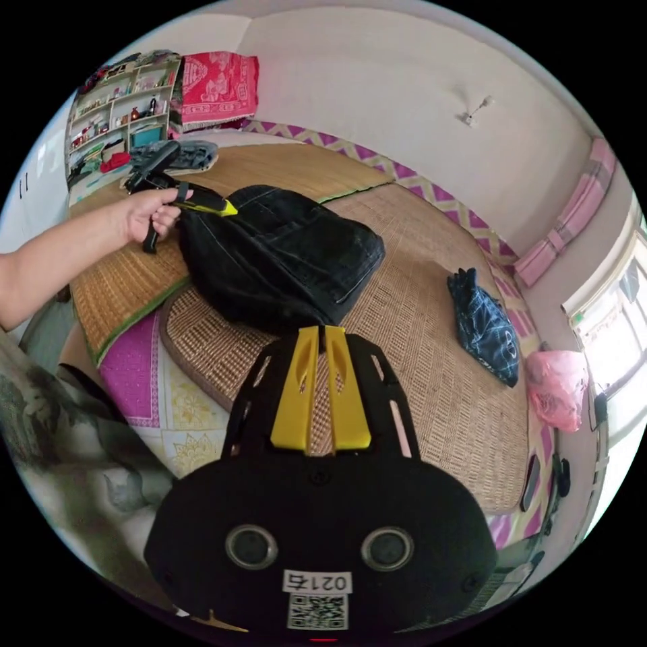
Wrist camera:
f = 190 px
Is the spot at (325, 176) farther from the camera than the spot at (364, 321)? yes
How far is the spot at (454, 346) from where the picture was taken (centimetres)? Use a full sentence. Looking through the camera, the spot at (454, 346) is about 45.9 centimetres away.
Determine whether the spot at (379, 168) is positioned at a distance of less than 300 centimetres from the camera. yes
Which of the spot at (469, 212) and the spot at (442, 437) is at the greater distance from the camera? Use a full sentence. In terms of distance to the camera, between the spot at (469, 212) and the spot at (442, 437) the larger belongs to the spot at (469, 212).
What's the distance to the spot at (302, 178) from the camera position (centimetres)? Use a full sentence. The spot at (302, 178) sits 69.6 centimetres from the camera.
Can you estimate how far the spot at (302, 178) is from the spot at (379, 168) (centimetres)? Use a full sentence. The distance of the spot at (379, 168) from the spot at (302, 178) is about 136.5 centimetres.
